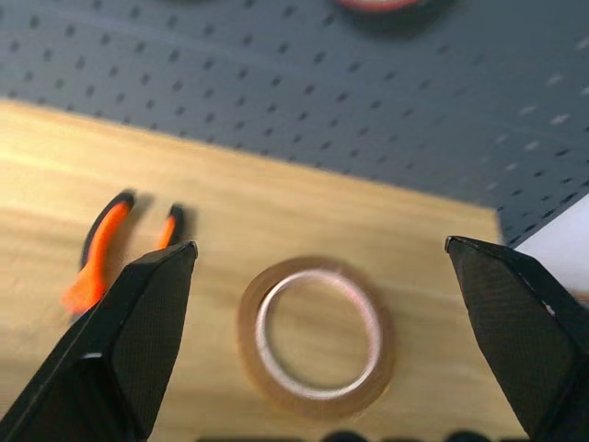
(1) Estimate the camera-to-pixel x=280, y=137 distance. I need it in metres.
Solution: approx. 0.30m
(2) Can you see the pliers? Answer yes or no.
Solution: yes
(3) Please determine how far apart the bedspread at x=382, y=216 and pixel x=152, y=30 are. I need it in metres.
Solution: I can't see the bedspread here.
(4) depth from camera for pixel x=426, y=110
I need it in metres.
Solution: approx. 0.26m
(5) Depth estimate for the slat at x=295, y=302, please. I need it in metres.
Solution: No slat in view, so I can't say.
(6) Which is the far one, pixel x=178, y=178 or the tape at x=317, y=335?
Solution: pixel x=178, y=178
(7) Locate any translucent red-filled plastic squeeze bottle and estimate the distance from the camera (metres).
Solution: I don't see the translucent red-filled plastic squeeze bottle anywhere in the frame.
